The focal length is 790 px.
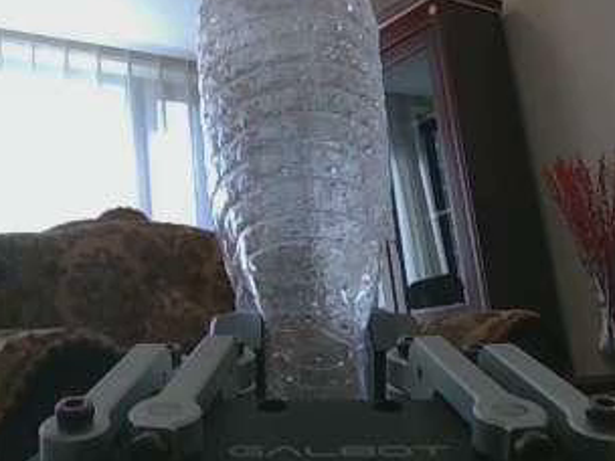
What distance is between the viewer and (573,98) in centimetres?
309.6

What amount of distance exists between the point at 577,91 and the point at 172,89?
7.028 ft

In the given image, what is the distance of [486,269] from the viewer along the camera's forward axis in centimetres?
293.8

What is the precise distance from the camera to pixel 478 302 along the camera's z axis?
292.5cm

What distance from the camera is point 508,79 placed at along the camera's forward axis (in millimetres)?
3273

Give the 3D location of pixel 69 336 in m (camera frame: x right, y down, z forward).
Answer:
(-0.318, 0.141, 1.065)

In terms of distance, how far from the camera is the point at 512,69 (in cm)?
330.9

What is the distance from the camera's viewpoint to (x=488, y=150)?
10.164ft

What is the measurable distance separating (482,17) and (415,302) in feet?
3.973

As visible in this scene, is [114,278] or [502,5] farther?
[502,5]

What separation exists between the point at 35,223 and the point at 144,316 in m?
2.075

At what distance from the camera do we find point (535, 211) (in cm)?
318.1

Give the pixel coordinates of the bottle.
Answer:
(290,164)

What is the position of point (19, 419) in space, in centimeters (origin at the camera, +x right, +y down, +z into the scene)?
(-36.8, 24.0, 102.0)

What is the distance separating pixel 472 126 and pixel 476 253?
19.81 inches

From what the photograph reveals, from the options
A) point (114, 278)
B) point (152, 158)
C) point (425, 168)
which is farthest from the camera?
point (152, 158)

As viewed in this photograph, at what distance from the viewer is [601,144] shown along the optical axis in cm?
299.8
